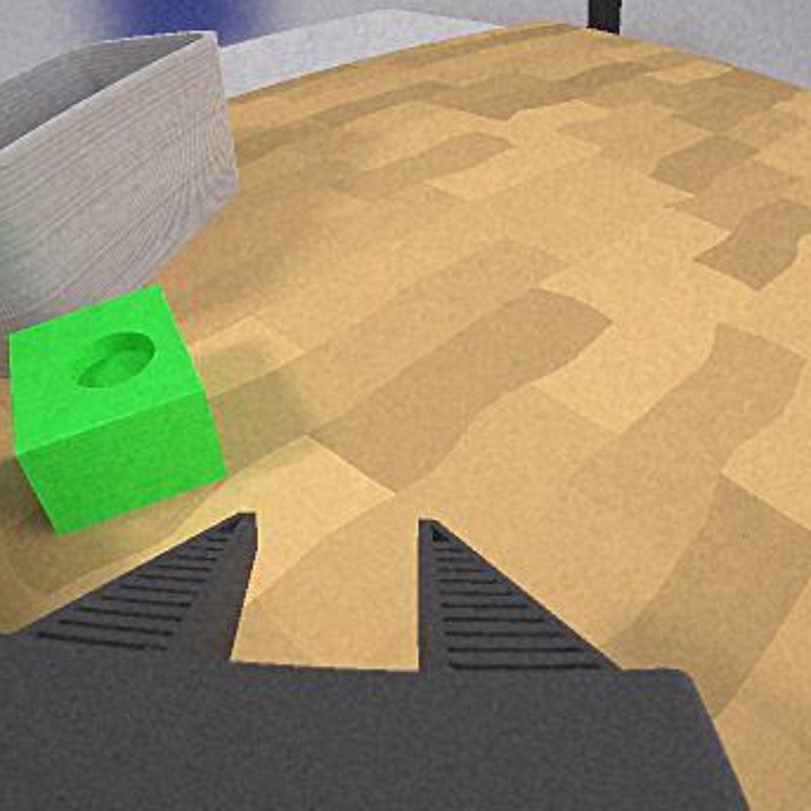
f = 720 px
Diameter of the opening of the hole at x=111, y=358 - 1.2 inches
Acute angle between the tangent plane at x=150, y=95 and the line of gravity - 0 degrees
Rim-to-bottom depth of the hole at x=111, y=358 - 0.3 inches
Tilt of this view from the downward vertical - 49 degrees
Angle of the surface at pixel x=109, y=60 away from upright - 0 degrees
